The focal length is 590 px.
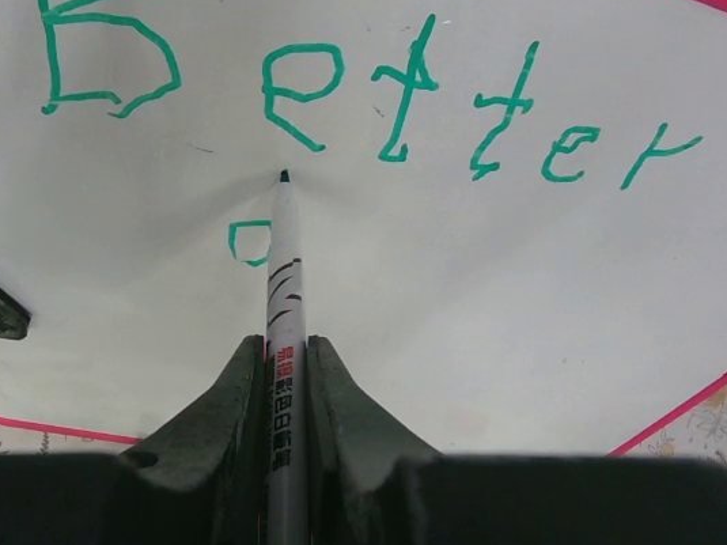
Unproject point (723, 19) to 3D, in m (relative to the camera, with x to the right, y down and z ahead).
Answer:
(0.094, -0.067, 0.168)

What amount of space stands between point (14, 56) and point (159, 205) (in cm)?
6.1

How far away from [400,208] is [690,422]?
0.376m

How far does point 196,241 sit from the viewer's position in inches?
7.95

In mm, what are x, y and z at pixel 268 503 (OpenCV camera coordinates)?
(-17, 40, 100)

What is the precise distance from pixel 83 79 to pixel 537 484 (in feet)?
0.536

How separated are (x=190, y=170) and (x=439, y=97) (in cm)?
7.9

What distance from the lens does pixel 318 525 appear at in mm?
92

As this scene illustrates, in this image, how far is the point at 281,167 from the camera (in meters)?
0.184

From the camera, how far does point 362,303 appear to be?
234 mm

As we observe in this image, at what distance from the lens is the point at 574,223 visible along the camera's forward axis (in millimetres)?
215

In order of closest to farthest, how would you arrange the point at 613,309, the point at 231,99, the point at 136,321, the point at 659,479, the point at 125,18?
1. the point at 659,479
2. the point at 125,18
3. the point at 231,99
4. the point at 136,321
5. the point at 613,309

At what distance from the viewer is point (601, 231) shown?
22.0 cm

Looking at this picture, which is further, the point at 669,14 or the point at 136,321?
the point at 136,321

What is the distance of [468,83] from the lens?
6.76 inches

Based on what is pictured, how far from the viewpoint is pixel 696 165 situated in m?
0.202

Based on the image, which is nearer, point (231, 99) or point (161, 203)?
point (231, 99)

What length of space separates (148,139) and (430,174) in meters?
0.089

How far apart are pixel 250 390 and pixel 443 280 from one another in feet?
0.444

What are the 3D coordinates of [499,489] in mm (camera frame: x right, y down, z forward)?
(7, 12, 33)

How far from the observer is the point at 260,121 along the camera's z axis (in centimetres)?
17.2

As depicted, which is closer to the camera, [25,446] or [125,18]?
[125,18]

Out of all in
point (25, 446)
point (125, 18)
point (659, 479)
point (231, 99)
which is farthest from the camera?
point (25, 446)
